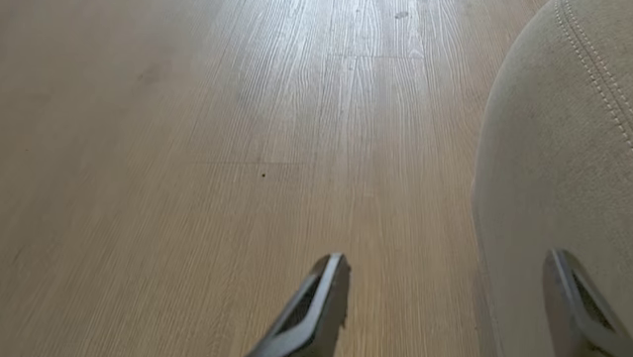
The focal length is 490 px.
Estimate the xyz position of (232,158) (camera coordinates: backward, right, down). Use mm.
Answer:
(-746, -114, -28)

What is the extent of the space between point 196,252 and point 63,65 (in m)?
0.51

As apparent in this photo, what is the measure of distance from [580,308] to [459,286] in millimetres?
488

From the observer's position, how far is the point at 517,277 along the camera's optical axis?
0.31m

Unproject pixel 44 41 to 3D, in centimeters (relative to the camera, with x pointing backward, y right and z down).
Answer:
(-102.4, -48.0, -24.8)

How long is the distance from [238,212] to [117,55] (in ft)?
1.53

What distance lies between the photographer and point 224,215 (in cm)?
66.7

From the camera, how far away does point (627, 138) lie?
21.7 centimetres

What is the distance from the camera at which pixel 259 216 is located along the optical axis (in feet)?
2.17

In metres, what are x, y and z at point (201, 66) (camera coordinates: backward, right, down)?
(-0.926, -0.191, -0.193)

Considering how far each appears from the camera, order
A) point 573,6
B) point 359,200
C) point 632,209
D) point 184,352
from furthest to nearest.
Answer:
point 359,200 > point 184,352 > point 573,6 > point 632,209

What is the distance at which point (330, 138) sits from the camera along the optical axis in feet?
2.49

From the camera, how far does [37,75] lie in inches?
37.03

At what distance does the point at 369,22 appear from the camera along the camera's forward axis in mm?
1011

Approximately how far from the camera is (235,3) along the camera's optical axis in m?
1.10

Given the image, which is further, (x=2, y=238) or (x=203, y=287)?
(x=2, y=238)

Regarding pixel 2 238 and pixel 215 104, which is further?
pixel 215 104

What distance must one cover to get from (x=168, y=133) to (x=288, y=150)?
0.18 meters

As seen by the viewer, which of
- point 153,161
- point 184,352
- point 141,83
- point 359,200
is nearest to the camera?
point 184,352

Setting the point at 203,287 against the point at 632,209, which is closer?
the point at 632,209

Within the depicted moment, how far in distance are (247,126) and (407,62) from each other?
315mm

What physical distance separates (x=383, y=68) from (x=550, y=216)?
25.99 inches

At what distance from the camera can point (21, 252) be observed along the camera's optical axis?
25.99 inches
